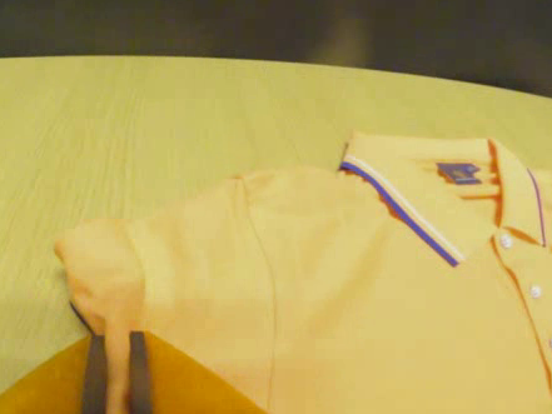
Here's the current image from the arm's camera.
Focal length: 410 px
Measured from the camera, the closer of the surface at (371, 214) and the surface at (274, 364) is the surface at (274, 364).
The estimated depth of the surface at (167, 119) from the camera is 11.4 inches.
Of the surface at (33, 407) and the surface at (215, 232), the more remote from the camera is the surface at (215, 232).
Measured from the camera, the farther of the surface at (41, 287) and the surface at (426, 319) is the surface at (426, 319).
